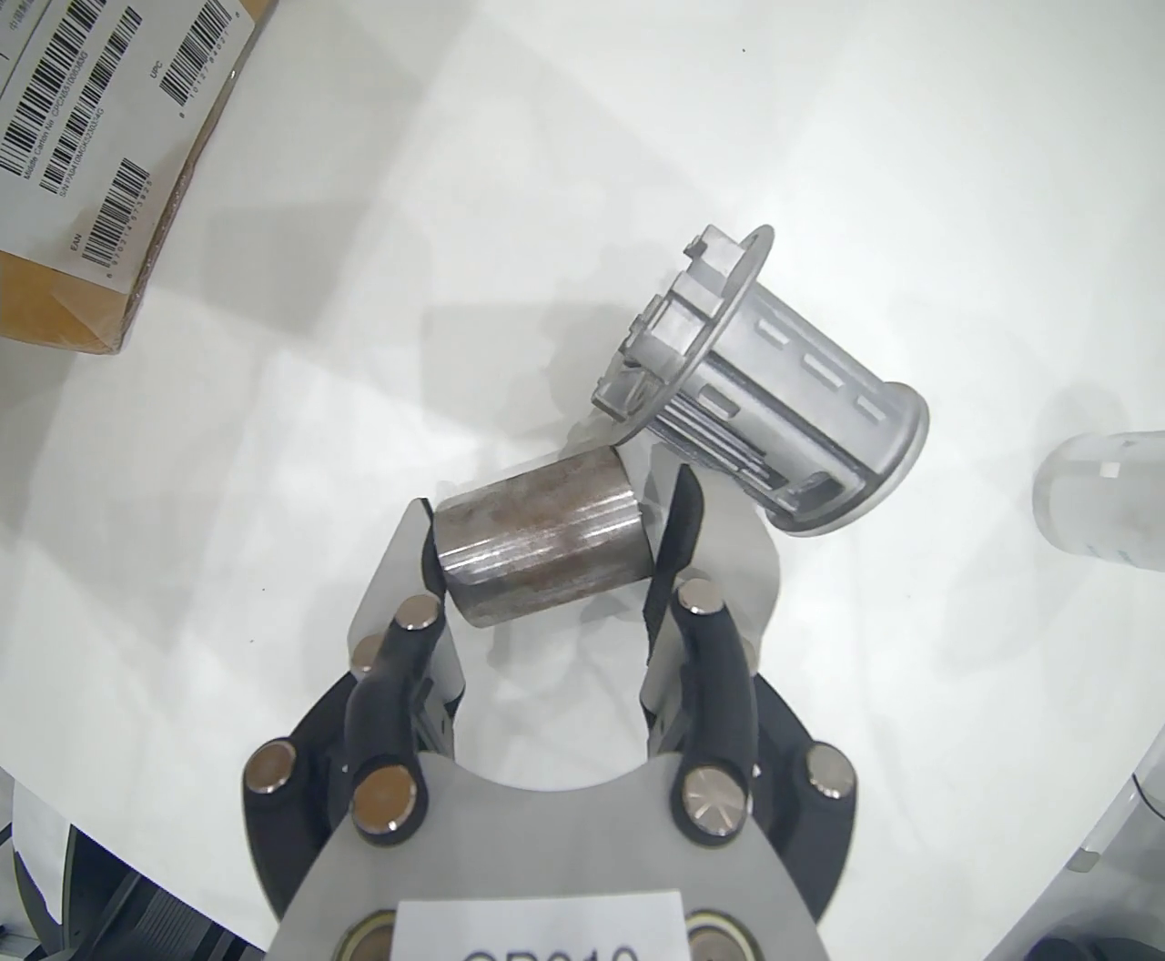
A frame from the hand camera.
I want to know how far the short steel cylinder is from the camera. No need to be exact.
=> ~0.10 m
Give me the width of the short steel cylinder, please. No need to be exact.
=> ~0.05 m
